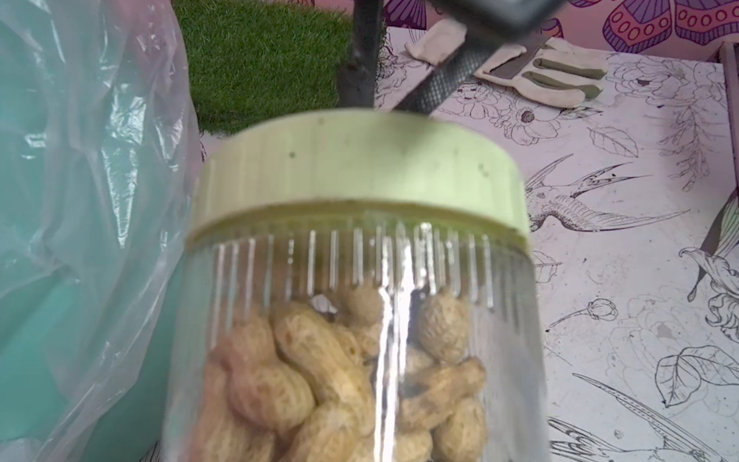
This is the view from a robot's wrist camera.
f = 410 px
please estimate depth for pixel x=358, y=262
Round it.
6 centimeters.

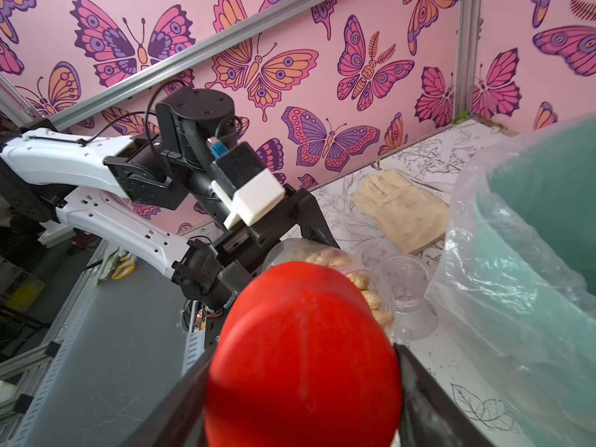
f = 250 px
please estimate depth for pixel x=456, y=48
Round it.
64 centimeters.

